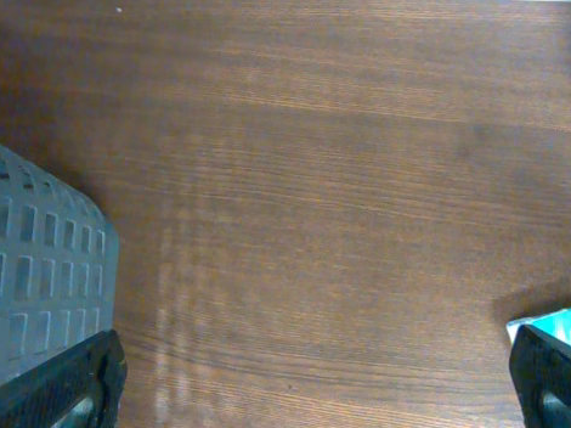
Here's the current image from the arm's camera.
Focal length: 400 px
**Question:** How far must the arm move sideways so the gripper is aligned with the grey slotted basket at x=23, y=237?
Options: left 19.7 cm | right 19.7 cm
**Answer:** left 19.7 cm

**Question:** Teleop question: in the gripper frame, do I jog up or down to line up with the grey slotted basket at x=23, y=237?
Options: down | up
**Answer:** down

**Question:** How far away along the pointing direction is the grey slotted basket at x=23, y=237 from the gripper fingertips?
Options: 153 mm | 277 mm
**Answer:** 153 mm

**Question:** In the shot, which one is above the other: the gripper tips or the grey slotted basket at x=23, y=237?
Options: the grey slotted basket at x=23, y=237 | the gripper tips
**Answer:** the grey slotted basket at x=23, y=237

